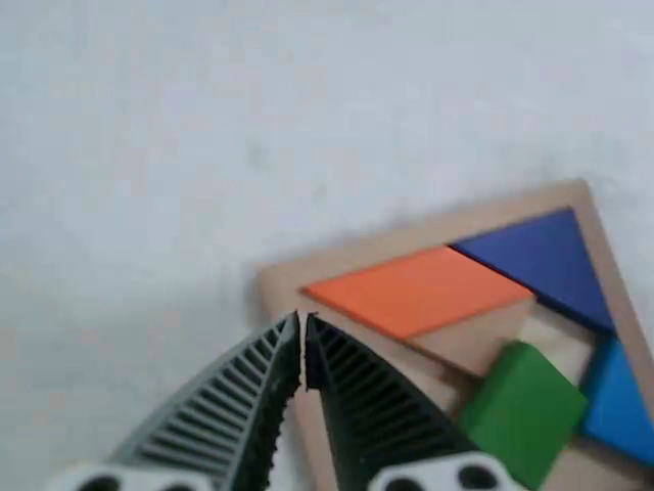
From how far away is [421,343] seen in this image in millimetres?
145

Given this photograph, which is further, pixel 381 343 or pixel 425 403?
pixel 381 343

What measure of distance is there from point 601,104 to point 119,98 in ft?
0.588

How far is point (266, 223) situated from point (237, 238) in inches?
0.42

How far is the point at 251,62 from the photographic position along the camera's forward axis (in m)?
0.163

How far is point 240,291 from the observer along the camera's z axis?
0.484 feet

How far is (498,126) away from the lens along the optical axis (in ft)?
0.570

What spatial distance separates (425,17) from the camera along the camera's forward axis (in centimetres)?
17.7

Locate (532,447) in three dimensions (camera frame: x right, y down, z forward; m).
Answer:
(0.062, 0.061, 0.141)

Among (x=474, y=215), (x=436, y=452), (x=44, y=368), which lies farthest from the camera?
(x=474, y=215)

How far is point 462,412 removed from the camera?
147 millimetres

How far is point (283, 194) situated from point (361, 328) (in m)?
0.051

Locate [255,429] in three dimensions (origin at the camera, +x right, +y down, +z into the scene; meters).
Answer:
(-0.013, 0.035, 0.088)

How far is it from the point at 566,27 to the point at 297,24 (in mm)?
109

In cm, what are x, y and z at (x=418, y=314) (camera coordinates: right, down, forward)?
(2.9, 2.2, 14.5)

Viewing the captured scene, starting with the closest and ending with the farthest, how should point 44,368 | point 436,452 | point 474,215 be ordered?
1. point 436,452
2. point 44,368
3. point 474,215

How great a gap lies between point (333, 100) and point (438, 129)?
40mm

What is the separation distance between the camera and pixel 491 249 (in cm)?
15.3

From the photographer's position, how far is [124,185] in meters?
0.148

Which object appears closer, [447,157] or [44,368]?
[44,368]

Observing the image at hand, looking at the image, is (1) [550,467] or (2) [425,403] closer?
(2) [425,403]

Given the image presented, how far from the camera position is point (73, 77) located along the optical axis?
152 mm

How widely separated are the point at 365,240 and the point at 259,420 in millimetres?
73
